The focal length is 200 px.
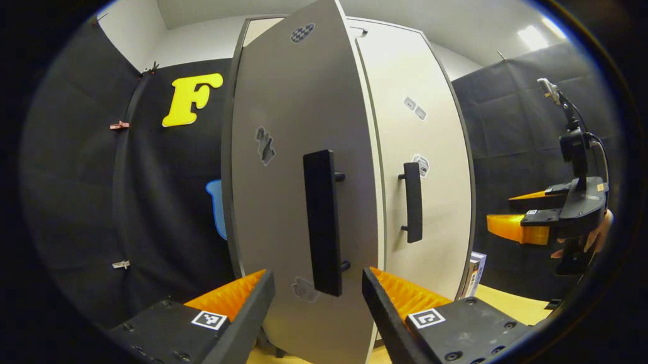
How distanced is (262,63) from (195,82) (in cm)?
75.1

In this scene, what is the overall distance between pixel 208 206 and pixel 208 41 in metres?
1.139

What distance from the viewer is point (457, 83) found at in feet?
3.376

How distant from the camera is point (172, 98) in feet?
2.315

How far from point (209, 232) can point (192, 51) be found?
3.832 ft

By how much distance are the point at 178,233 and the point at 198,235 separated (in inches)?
3.91

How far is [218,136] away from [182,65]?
586 millimetres

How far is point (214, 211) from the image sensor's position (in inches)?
30.60

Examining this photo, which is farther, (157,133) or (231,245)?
(157,133)

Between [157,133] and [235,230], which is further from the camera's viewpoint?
[157,133]

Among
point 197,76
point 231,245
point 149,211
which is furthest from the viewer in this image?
point 197,76

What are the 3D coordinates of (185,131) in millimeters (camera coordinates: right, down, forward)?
(-639, -263, 740)

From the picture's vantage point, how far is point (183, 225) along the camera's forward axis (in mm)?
717

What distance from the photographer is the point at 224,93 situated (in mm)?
812

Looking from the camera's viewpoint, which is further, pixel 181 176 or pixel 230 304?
pixel 181 176

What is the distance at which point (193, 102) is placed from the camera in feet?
2.477

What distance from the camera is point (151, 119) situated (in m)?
0.657

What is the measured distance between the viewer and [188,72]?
2.410ft

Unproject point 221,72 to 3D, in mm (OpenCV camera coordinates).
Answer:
(-535, -653, 805)

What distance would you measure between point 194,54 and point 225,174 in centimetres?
106.7

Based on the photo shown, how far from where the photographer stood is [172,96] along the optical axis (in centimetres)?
70.5

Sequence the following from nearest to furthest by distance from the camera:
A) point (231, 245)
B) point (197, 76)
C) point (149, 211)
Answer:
point (231, 245) → point (149, 211) → point (197, 76)

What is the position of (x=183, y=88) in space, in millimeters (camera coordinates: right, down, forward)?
(-710, -540, 727)
